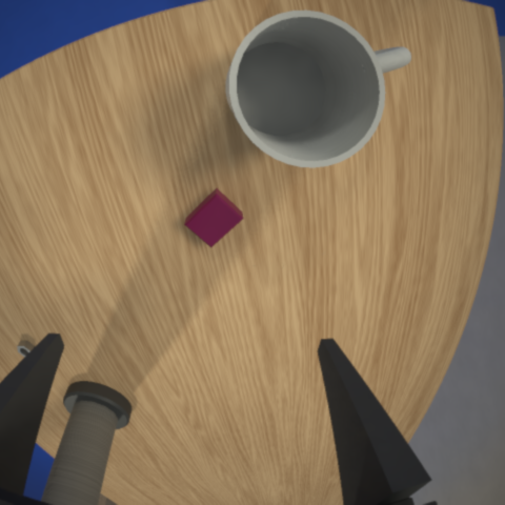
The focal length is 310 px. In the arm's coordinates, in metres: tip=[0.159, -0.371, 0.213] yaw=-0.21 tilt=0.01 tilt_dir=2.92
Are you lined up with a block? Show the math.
Block: at (214, 218)
Spot straight below the gripper: (202, 219)
Error right in the image: about 0.008 m
Error up in the image: about 0.001 m
Image right, in the arm's axes = (cos(yaw), sin(yaw)) = (cos(-0.21), sin(-0.21)) = (0.978, -0.208)
Image up, in the arm's axes = (-sin(yaw), cos(yaw)) = (0.208, 0.978)
Move = error right * image right + error up * image up = 0.008 * (0.978, -0.208) + 0.001 * (0.208, 0.978) = (0.008, -0.001) m
Goal = tip + move = (0.159, -0.371) + (0.008, -0.001) = (0.167, -0.372) m
Distance to move = sqrt(0.008^2 + (-0.001)^2) = 0.008 m
Lined up (within 0.02 m)? 0.008 < 0.02, so yes
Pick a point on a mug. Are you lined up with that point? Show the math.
Mug: at (309, 87)
Spot straight below the gripper: (202, 219)
Error right in the image: about 0.071 m
Error up in the image: about 0.092 m
Image right, in the arm's axes = (cos(yaw), sin(yaw)) = (cos(-0.21), sin(-0.21)) = (0.978, -0.208)
Image up, in the arm's axes = (-sin(yaw), cos(yaw)) = (0.208, 0.978)
Move = error right * image right + error up * image up = 0.071 * (0.978, -0.208) + 0.092 * (0.208, 0.978) = (0.089, 0.075) m
Goal = tip + move = (0.159, -0.371) + (0.089, 0.075) = (0.248, -0.296) m
Distance to move = sqrt(0.089^2 + 0.075^2) = 0.116 m
Lined up (within 0.02 m)? 0.116 >= 0.02, so no
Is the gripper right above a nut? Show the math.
Nut: at (24, 347)
Spot straight below the gripper: (202, 219)
Error right in the image: about -0.207 m
Error up in the image: about -0.156 m
Image right, in the arm's axes = (cos(yaw), sin(yaw)) = (cos(-0.21), sin(-0.21)) = (0.978, -0.208)
Image up, in the arm's axes = (-sin(yaw), cos(yaw)) = (0.208, 0.978)
Move = error right * image right + error up * image up = -0.207 * (0.978, -0.208) + (-0.156) * (0.208, 0.978) = (-0.235, -0.110) m
Goal = tip + move = (0.159, -0.371) + (-0.235, -0.110) = (-0.076, -0.481) m
Distance to move = sqrt((-0.235)^2 + (-0.110)^2) = 0.259 m
Lined up (within 0.02 m)? 0.259 >= 0.02, so no
